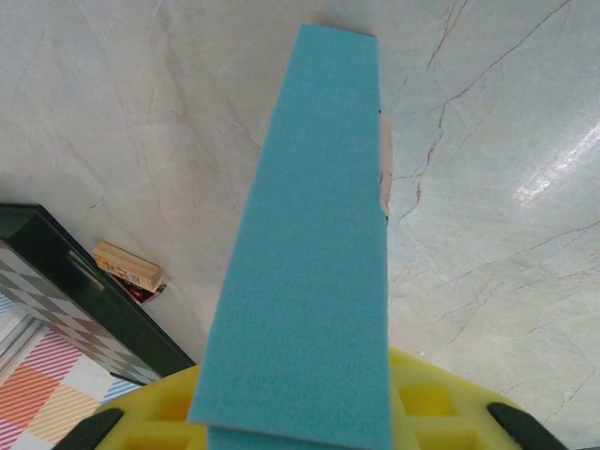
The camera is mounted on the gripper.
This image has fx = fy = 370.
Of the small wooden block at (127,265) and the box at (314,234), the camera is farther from the small wooden block.
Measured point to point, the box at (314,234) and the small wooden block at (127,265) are 30.3 centimetres apart.
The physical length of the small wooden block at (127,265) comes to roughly 6.8 centimetres.
